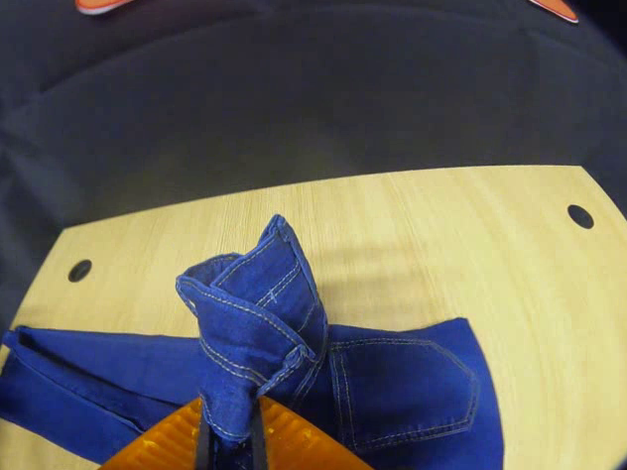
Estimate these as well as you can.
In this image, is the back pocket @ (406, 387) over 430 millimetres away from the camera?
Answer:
No
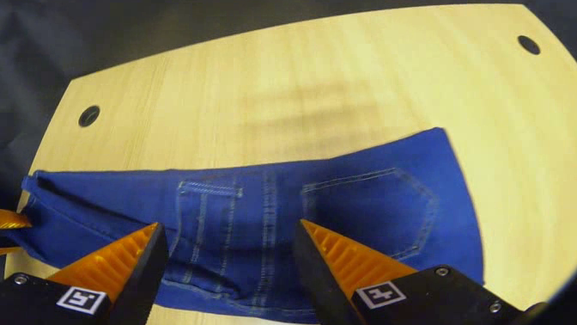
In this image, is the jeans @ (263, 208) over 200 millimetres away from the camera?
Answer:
Yes
